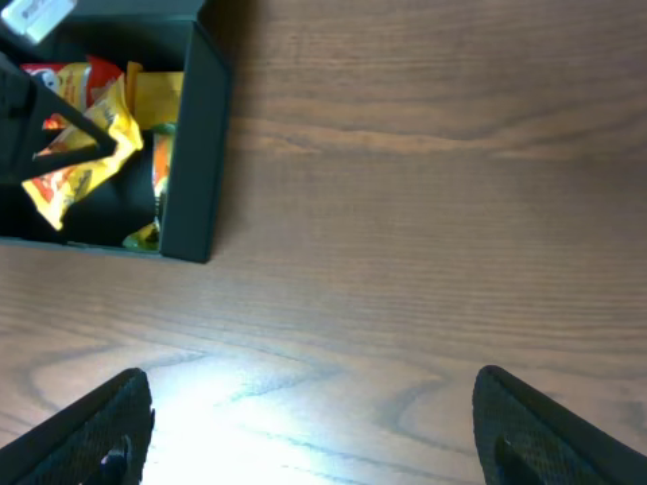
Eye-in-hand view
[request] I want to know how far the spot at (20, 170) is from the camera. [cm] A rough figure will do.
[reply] About 26cm from the camera.
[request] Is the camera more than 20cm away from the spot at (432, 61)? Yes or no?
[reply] yes
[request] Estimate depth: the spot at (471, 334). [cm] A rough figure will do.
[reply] Looks like 34cm.
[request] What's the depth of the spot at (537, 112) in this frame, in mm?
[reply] The spot at (537, 112) sits about 357mm away.
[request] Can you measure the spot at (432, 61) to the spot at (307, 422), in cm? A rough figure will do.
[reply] Looks like 32cm.
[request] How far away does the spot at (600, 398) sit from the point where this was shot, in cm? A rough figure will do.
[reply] The depth is 32cm.
